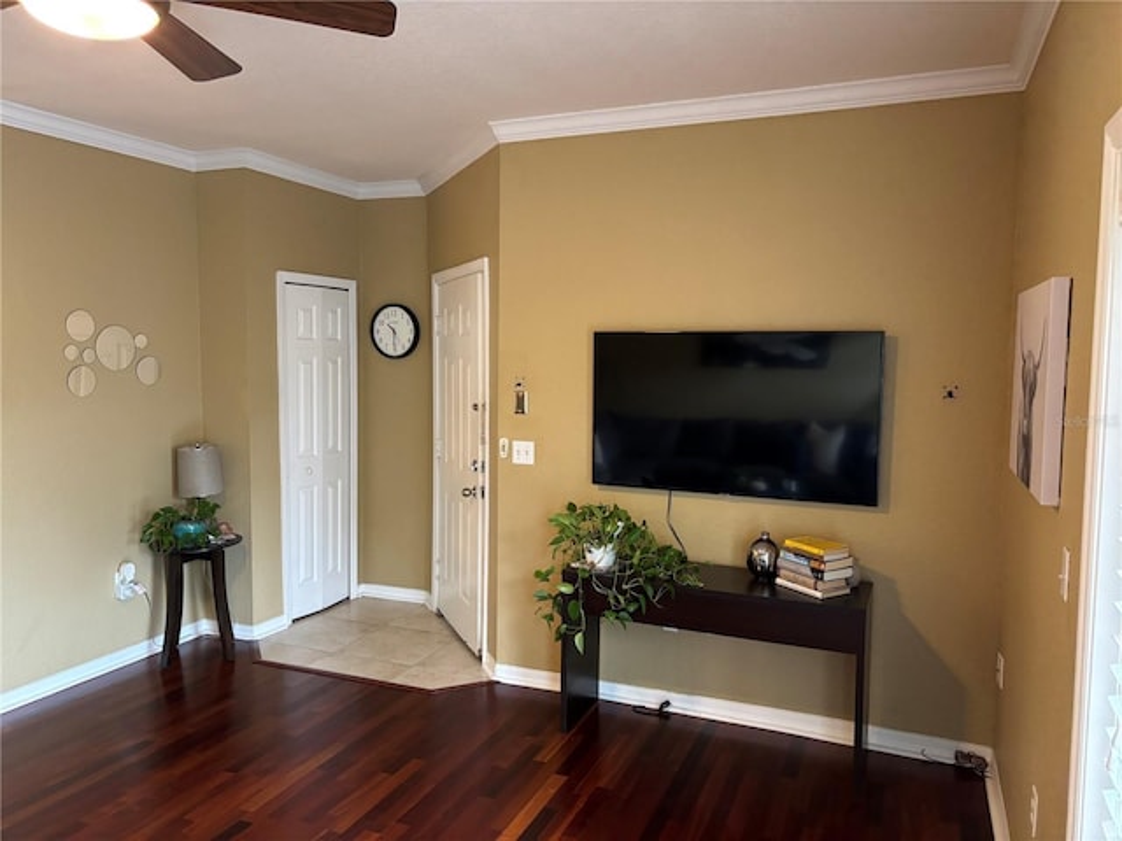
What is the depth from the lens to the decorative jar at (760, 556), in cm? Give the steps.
Edge pixels: (765, 531), (759, 580)
Physical size across the view ≈ 19.5 cm
Size in pixels = √((765 - 759)² + (580 - 531)²) = 49 px
Focal length ≈ 810 px
Depth = focal length · physical size / size in pixels = 810 · 19.5 / 49 = 322.3 cm
